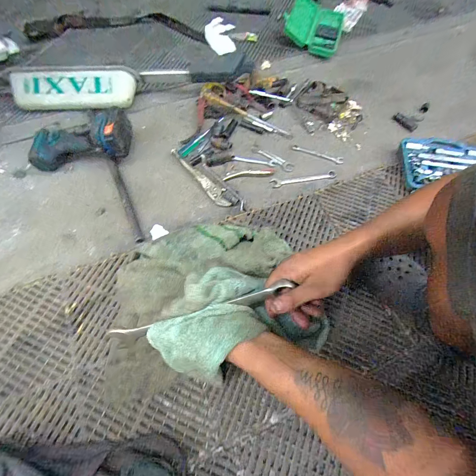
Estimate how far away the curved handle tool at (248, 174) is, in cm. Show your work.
Edge pixels: (223, 177), (275, 171)
Actual size parallel to the image plane ≈ 13.9 cm
Apparent size = √((275 − 223)² + (177 − 171)²) = 52 px
Focal length ≈ 260 px
Distance = focal length × actual size / apparent size = 260 × 13.9 / 52 = 69.5 cm
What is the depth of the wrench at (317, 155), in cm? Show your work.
Edge pixels: (291, 147), (343, 162)
Actual size parallel to the image plane ≈ 15.5 cm
Apparent size = √((343 − 291)² + (162 − 147)²) = 54 px
Distance = focal length × actual size / apparent size = 260 × 15.5 / 54 = 74.6 cm
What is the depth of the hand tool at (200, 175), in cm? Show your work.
Edge pixels: (171, 153), (239, 203)
Actual size parallel to the image plane ≈ 22.1 cm
Apparent size = √((239 − 171)² + (203 − 153)²) = 84 px
Distance = focal length × actual size / apparent size = 260 × 22.1 / 84 = 68.4 cm
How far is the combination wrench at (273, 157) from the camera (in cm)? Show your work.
Edge pixels: (253, 148), (292, 169)
Actual size parallel to the image plane ≈ 12.6 cm
Apparent size = √((292 − 253)² + (169 − 148)²) = 44 px
Distance = focal length × actual size / apparent size = 260 × 12.6 / 44 = 74.5 cm
